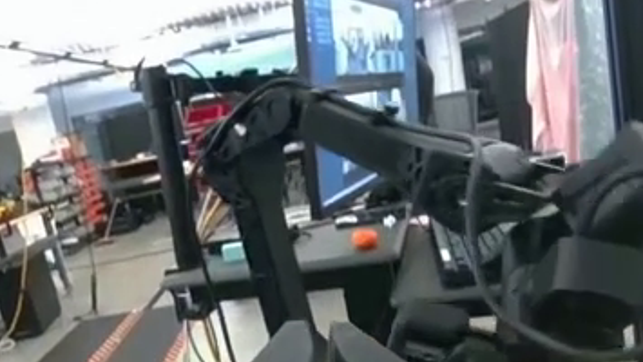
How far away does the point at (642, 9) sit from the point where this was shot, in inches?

20 inches.

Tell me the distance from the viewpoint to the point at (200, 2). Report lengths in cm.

470 centimeters.

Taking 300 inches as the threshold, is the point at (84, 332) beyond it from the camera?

No.

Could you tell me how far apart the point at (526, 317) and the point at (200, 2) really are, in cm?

472 centimeters.

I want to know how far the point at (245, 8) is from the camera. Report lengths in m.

4.74 meters.

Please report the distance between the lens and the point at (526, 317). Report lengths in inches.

13 inches.

